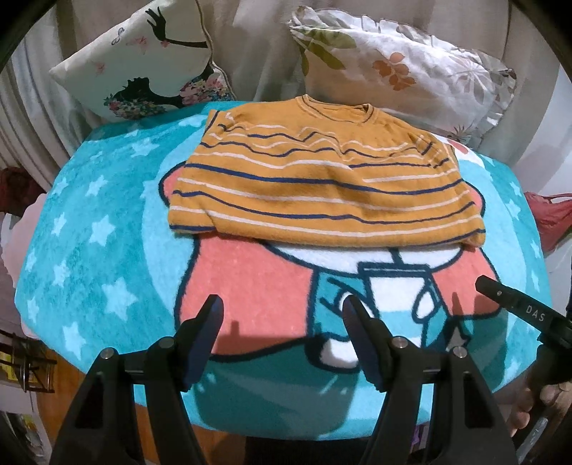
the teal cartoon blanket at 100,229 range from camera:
24.2 centimeters
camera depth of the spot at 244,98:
42.5 centimeters
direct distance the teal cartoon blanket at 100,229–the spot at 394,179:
41.0 centimeters
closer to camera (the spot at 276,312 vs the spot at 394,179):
The spot at 276,312
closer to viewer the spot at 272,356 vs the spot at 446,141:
The spot at 272,356
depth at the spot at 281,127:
27.3 centimeters
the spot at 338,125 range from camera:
30.4 centimeters
